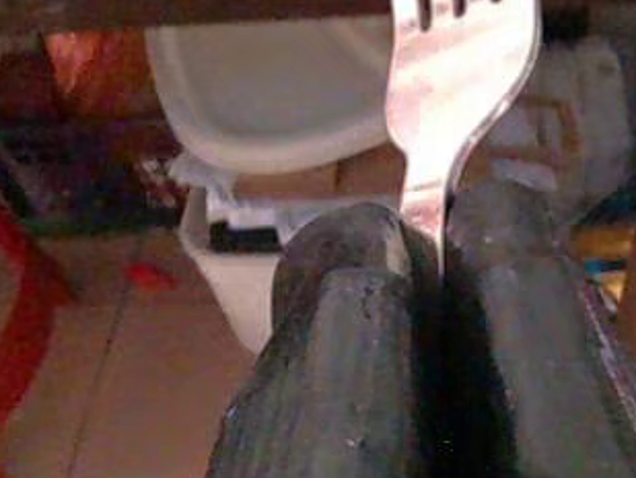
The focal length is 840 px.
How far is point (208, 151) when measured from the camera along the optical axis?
2.736 feet

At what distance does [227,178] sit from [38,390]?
39.9cm

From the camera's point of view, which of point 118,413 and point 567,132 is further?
point 118,413

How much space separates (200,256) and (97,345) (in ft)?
0.919

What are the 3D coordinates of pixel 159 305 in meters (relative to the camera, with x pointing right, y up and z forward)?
(-0.204, -0.084, 1.087)

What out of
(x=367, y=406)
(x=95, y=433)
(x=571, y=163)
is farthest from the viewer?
(x=95, y=433)

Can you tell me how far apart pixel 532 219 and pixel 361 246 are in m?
0.019

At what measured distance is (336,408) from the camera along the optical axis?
0.204 ft

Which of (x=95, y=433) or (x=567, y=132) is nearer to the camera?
(x=567, y=132)

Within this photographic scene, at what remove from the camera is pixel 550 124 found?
2.733 feet

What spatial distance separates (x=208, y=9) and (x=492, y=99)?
29.3cm

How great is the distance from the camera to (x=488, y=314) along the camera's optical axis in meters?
0.072

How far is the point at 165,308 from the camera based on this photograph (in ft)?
3.554

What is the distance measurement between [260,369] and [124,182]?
1.080 meters

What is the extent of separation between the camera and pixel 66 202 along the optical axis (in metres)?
1.151

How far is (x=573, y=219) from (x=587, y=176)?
0.162ft

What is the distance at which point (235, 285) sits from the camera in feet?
2.918

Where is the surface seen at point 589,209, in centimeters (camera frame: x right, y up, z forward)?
(30.2, 3.4, 91.2)

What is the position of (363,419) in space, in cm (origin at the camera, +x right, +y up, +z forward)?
(0.3, -1.3, 6.1)

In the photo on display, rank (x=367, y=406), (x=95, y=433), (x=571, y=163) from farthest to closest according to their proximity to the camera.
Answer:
(x=95, y=433), (x=571, y=163), (x=367, y=406)

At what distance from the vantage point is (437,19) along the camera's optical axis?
0.118 metres

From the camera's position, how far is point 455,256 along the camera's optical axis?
0.084 metres
